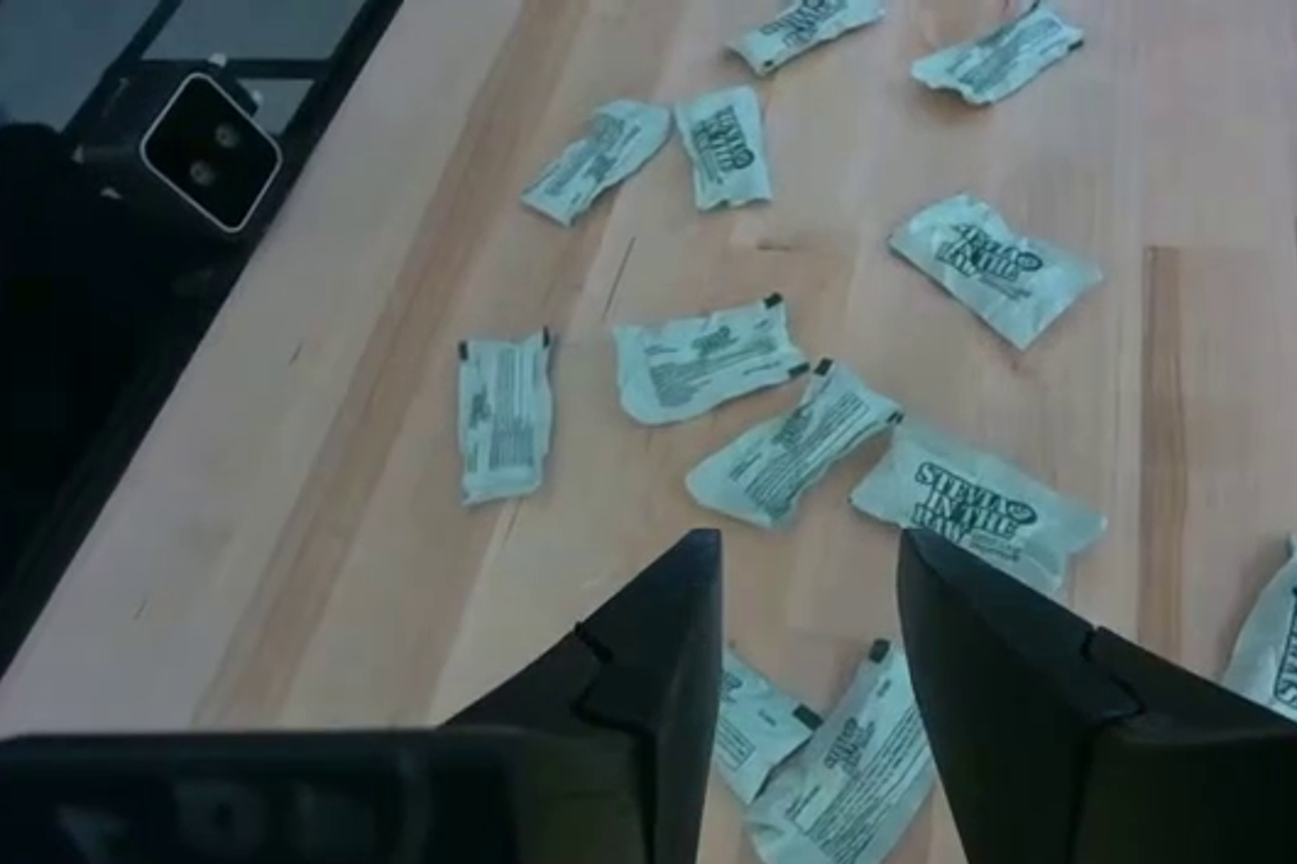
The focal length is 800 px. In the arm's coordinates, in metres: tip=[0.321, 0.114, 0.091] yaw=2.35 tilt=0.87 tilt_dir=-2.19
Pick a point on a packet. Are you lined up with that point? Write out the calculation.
Packet: pixel (1009, 272)
Where the gripper would land if lowered straight down: (879, 699)
Error right in the picture ≈ 0.049 m
Error up in the picture ≈ 0.123 m
Picture right, in the arm's axes = (cos(yaw), sin(yaw)) = (cos(2.35), sin(2.35)) = (-0.703, 0.711)
Picture up, in the arm's axes = (-sin(yaw), cos(yaw)) = (-0.711, -0.703)
Move = error right × picture right + error up × picture up = 0.049 × (-0.703, 0.711) + 0.123 × (-0.711, -0.703) = (-0.122, -0.052) m
Target = tip + move = (0.321, 0.114) + (-0.122, -0.052) = (0.199, 0.062) m
Distance to move = √((-0.122)² + (-0.052)²) = 0.133 m
Lined up (within 0.02 m)? 0.133 ≥ 0.02, so no
